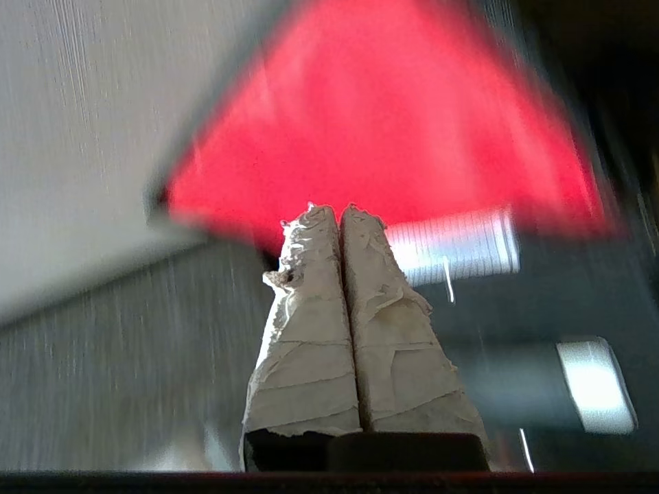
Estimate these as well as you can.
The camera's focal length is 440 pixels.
Distance between the point at x=130, y=176 and the point at x=174, y=114 please
(Unit: centimeters)
Close to 6.3 centimeters.
Estimate, in the real 3D scene, the distance from the point at x=337, y=393 to the point at x=574, y=407. (Unit: centimeters)
They're about 22.7 centimeters apart.
Please tell me whether the point at x=130, y=176 or the point at x=309, y=369 is farther from the camera.
The point at x=130, y=176 is further away.
am i right that the point at x=174, y=114 is further from camera than the point at x=353, y=302
Reply YES or NO.
YES
From where this photo was taken, how far away is the point at x=398, y=216? (Unit: centimeters)
Close to 26.4 centimeters.
Q: distance between the point at x=309, y=369 and the point at x=398, y=216? (Unit: centimeters)
approx 19.4 centimeters
